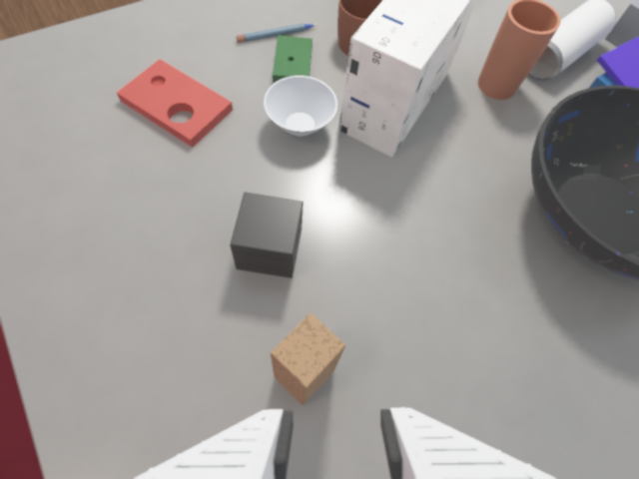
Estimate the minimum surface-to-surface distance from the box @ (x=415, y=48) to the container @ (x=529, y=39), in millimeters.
Around 35 mm.
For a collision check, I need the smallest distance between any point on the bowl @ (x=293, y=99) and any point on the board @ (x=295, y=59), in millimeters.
Around 35 mm.
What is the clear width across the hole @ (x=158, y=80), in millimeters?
Around 17 mm.
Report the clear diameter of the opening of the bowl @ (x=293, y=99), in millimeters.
Around 78 mm.
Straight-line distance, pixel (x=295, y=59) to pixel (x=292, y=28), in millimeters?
Around 62 mm.
